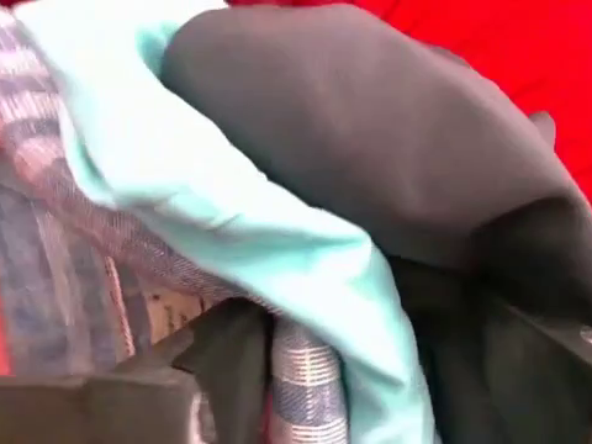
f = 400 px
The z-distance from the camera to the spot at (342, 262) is 0.081 meters.
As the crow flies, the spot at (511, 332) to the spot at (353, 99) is 0.058 meters.
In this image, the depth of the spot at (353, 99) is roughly 0.077 meters.
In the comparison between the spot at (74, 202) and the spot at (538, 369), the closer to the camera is the spot at (538, 369).
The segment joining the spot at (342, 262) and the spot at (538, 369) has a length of 0.043 meters.
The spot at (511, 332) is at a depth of 0.079 meters.
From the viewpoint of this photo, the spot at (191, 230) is 0.079 meters away.
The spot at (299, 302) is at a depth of 0.080 meters.
